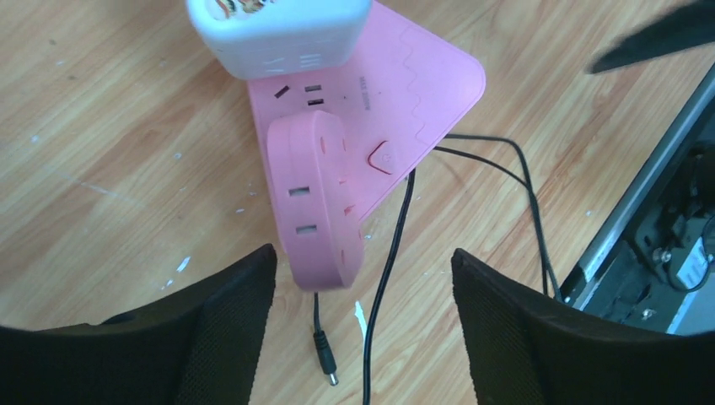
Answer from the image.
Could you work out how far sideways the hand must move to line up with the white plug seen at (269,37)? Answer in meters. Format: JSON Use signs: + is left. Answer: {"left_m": 0.029}
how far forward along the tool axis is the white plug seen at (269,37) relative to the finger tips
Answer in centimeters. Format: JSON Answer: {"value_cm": 2.9}
